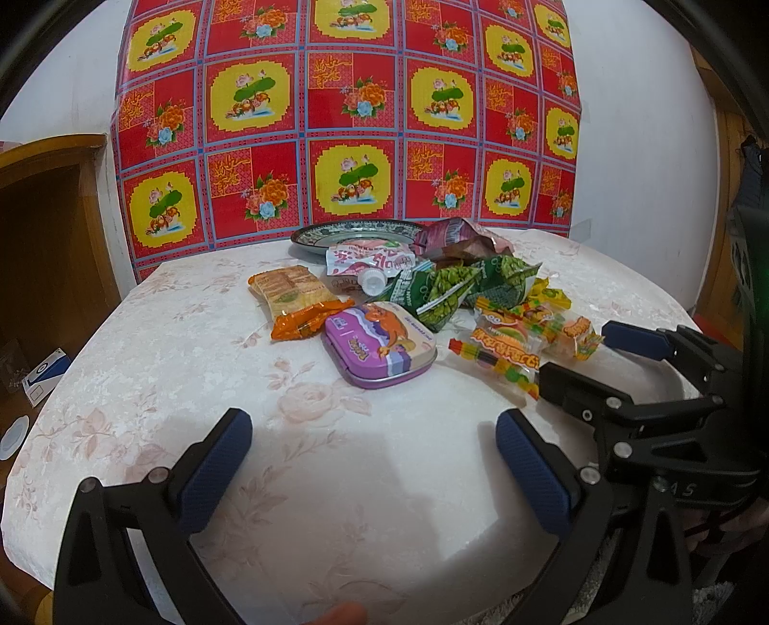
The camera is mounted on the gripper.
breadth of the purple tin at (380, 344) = 0.051 metres
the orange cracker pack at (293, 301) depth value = 0.170 metres
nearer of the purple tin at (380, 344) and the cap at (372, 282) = The purple tin
